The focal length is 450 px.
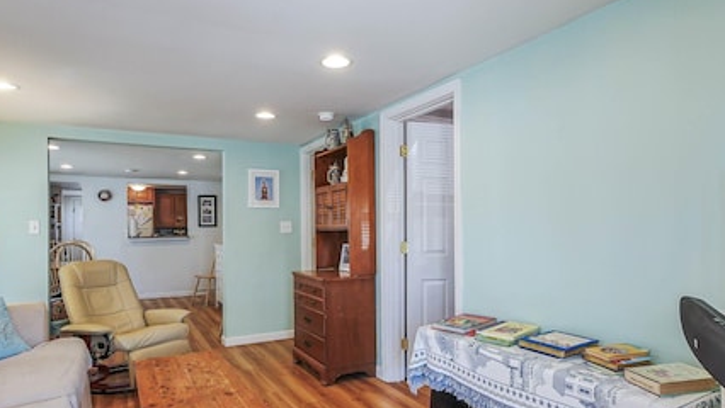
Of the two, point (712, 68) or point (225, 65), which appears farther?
point (225, 65)

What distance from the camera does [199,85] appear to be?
2936 mm

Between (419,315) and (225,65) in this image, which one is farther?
(419,315)

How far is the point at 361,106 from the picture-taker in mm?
3469

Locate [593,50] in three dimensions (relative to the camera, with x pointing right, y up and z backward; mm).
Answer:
(1011, 669, -2013)

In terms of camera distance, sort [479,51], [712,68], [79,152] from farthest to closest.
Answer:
[79,152]
[479,51]
[712,68]

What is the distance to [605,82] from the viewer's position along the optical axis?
1959 millimetres

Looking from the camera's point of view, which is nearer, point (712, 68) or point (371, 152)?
point (712, 68)

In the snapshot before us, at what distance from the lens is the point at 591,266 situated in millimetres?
1966

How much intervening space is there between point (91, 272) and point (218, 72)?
2181 mm

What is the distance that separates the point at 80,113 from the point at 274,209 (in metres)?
2.01

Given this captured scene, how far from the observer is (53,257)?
15.0ft

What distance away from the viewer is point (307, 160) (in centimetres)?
501

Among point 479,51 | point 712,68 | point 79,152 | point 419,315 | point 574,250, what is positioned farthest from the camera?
point 79,152

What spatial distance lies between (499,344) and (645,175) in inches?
37.0

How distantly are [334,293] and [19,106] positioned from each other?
8.94 feet

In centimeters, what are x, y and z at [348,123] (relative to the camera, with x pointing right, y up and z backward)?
(-12, 67, -383)

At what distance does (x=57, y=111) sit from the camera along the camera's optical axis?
3508 millimetres

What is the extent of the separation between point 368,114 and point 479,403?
242 cm

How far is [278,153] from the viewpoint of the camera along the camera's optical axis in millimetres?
4974

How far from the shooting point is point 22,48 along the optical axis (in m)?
2.30

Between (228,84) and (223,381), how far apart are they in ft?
5.93

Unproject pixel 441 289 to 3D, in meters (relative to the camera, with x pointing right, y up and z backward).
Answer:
(0.64, -0.70, -3.60)
